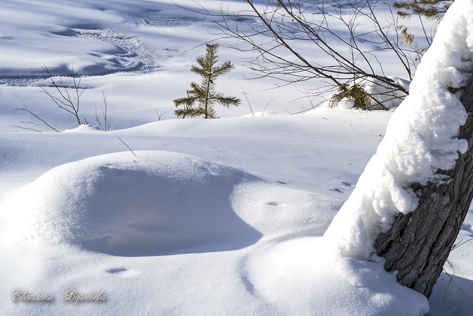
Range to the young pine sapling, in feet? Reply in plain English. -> Close to 13.3 feet.
